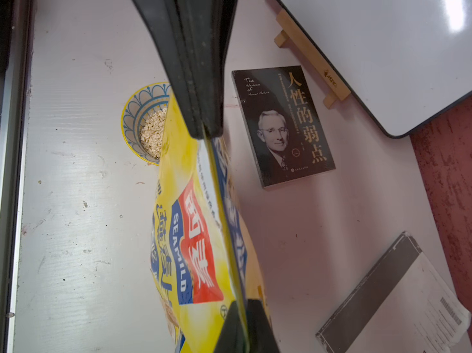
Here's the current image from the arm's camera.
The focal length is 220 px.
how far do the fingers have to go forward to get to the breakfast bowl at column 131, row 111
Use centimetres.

24.7 centimetres or so.

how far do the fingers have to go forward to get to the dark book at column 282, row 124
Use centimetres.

34.1 centimetres or so.

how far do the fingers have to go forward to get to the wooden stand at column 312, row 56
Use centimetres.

39.7 centimetres or so.

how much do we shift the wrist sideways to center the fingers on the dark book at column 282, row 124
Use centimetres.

6.8 centimetres right, roughly.

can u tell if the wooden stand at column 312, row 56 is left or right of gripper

Right, I think.

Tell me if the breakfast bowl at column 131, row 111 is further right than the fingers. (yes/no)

no

